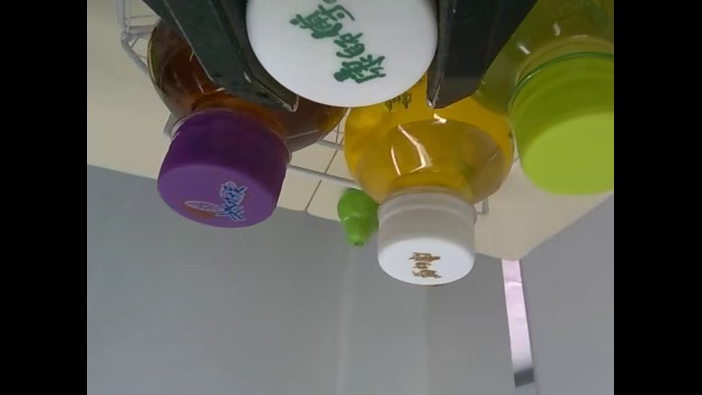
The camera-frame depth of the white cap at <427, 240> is 13.8 cm.
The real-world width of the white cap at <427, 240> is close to 3.0 cm.
